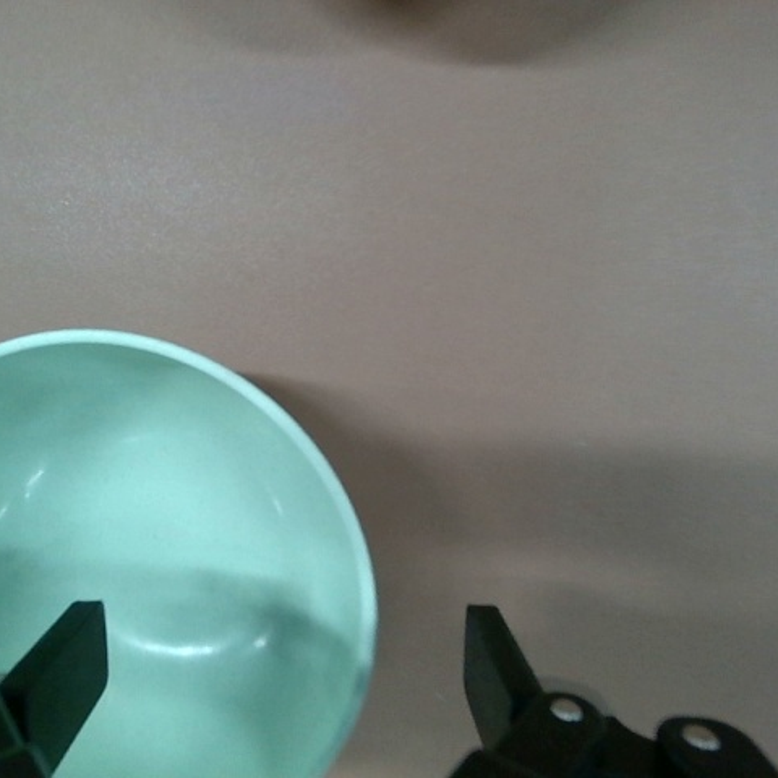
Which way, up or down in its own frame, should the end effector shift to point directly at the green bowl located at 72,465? Up.
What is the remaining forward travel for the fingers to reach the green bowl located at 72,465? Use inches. 1.5 inches.
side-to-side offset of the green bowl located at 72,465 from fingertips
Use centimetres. 7.1 centimetres left.
